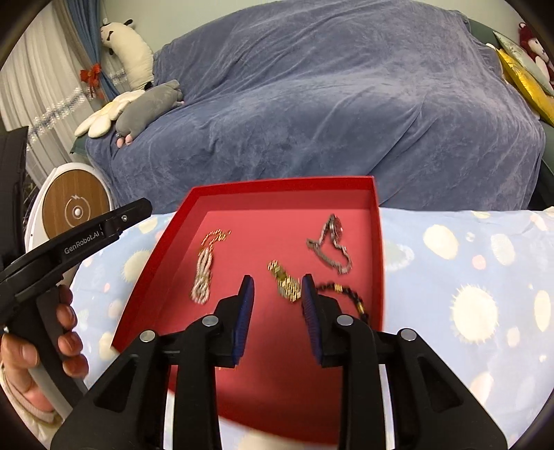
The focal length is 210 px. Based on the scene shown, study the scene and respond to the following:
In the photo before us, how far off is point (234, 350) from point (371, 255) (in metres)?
0.172

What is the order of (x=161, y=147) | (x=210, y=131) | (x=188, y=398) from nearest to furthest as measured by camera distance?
(x=188, y=398)
(x=210, y=131)
(x=161, y=147)

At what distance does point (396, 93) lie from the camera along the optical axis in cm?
49.2

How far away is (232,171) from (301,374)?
689 mm

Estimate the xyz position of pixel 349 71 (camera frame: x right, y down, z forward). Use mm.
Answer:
(289, -608, 650)

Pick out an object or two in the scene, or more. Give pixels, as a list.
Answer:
- red tray [374,222]

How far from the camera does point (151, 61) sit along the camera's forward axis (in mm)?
1019

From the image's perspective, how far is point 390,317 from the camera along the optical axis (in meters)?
0.159

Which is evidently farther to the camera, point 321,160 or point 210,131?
point 210,131

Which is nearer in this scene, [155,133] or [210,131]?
[210,131]

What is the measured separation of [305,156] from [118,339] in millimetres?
631

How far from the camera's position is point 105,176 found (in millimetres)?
879

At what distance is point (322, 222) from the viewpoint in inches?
9.66

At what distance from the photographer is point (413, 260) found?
0.186 meters

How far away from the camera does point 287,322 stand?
182mm

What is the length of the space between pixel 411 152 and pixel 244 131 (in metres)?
0.527

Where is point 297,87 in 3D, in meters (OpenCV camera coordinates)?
(0.070, -0.483, 0.632)

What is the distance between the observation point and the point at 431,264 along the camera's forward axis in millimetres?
176
